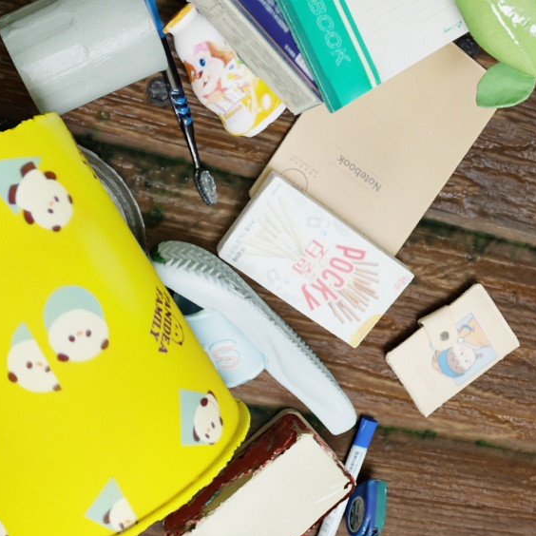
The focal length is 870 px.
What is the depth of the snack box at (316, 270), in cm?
76.0
